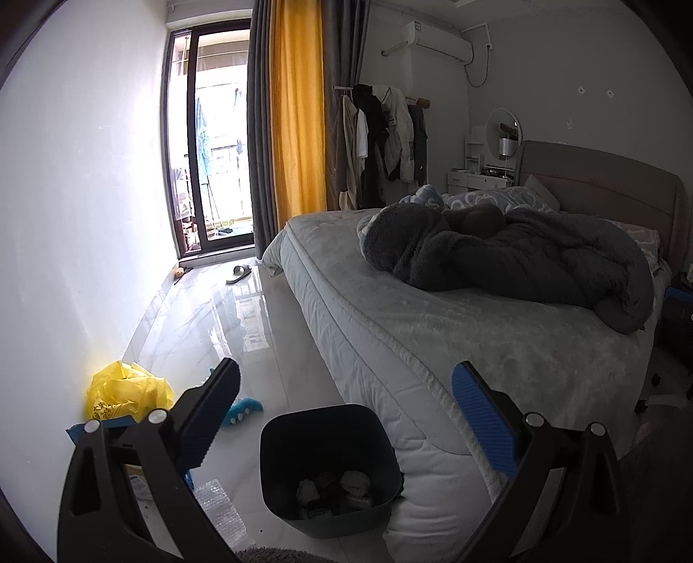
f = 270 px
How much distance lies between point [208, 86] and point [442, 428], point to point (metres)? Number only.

2.631

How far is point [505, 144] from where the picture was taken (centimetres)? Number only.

180.5

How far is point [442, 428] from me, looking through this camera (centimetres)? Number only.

27.5

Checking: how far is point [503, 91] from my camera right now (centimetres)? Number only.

171.9

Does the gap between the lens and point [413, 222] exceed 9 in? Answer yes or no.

yes

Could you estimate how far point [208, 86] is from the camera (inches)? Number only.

62.1

